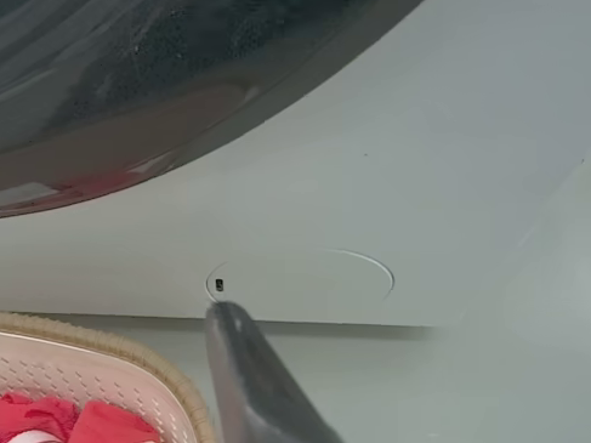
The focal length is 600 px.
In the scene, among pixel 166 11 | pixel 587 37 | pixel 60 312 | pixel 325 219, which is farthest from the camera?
pixel 60 312

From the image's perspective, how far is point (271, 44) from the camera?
0.692ft

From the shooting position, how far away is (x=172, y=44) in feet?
0.679

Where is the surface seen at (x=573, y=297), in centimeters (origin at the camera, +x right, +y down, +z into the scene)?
(19.3, 5.8, 50.0)

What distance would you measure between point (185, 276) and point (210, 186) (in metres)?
0.091

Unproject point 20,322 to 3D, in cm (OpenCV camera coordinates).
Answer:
(-14.3, 5.2, 29.3)

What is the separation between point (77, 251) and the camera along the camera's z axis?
0.354 metres

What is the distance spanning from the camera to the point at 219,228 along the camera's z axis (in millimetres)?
343

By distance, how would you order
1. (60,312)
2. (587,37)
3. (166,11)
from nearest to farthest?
1. (166,11)
2. (587,37)
3. (60,312)

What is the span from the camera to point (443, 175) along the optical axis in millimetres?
320

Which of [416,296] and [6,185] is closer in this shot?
[6,185]

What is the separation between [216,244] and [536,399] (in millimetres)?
251

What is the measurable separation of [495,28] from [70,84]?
0.505ft

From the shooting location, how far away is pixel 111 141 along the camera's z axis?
23.5cm

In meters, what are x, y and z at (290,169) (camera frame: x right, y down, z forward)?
(-0.004, -0.025, 0.306)

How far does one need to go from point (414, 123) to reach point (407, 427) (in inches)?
9.26

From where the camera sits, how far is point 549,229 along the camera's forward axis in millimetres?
533

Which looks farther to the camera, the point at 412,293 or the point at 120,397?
the point at 412,293

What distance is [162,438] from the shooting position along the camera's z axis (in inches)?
12.90

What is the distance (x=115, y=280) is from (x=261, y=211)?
117 mm

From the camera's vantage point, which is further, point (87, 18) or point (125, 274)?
point (125, 274)

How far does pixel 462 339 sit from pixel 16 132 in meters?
0.359

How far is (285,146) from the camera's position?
0.958 feet
